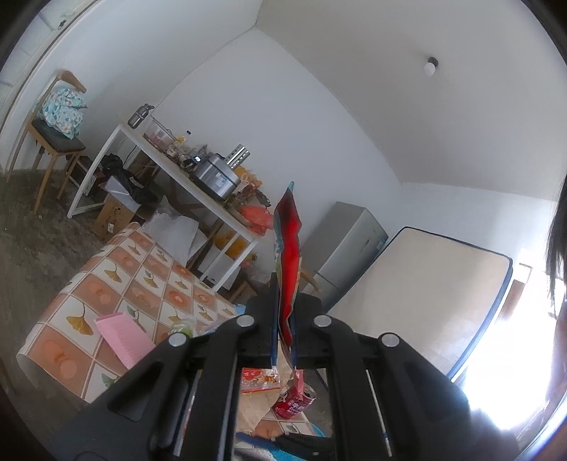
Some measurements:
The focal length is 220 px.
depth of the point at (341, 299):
7 feet
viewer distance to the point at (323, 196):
9 feet
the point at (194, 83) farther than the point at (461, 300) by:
3 feet
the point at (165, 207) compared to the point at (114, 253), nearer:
the point at (114, 253)
